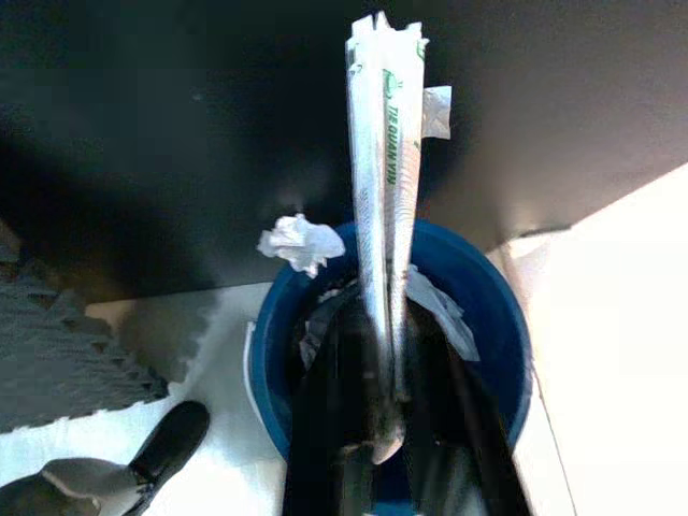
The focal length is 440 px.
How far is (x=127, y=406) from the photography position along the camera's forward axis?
64.9 cm

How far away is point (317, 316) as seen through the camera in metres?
0.558

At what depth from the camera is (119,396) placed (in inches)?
23.40

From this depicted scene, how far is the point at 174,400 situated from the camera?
670mm

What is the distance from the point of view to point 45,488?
1.216ft

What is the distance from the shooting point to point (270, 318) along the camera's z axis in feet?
1.453

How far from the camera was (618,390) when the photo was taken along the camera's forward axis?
2.401 ft

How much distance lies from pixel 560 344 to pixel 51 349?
2.420ft

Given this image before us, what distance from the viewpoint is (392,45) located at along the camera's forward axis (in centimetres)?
8.3

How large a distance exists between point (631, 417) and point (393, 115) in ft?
2.783

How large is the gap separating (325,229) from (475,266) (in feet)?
0.640

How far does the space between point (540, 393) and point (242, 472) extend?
19.53 inches

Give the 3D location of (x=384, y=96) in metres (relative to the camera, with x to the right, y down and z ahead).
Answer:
(0.008, -0.031, 0.084)

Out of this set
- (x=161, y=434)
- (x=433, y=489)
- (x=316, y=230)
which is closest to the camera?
(x=433, y=489)

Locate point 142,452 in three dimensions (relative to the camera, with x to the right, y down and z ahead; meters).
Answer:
(-0.268, 0.265, 0.571)

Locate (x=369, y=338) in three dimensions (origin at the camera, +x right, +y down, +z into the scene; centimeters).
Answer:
(0.5, 1.6, 8.3)

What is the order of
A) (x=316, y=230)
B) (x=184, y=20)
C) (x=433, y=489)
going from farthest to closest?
1. (x=316, y=230)
2. (x=184, y=20)
3. (x=433, y=489)

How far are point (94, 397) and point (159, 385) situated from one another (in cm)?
8.6

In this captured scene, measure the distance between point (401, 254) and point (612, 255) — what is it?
86.4cm

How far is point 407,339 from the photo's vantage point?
3.24 inches

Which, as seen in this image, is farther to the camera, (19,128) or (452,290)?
(452,290)

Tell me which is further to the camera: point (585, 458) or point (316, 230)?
point (585, 458)

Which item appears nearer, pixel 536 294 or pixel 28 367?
pixel 28 367
